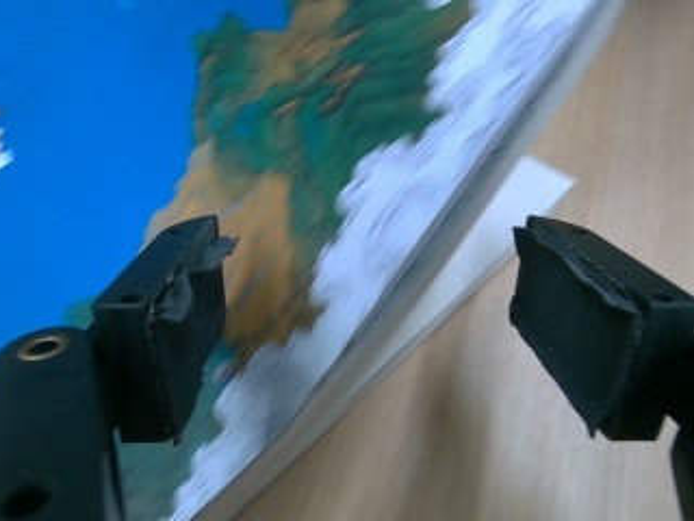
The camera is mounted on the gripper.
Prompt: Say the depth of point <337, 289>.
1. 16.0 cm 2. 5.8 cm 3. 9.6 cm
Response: 3

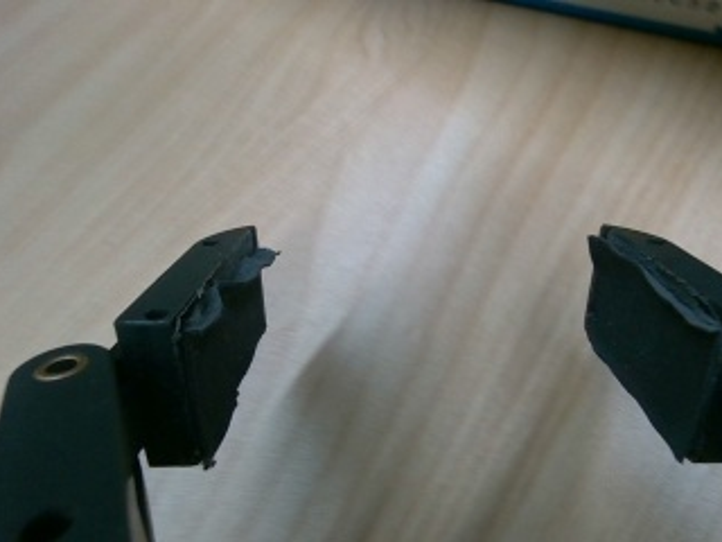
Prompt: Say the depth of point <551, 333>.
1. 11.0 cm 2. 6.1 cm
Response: 1

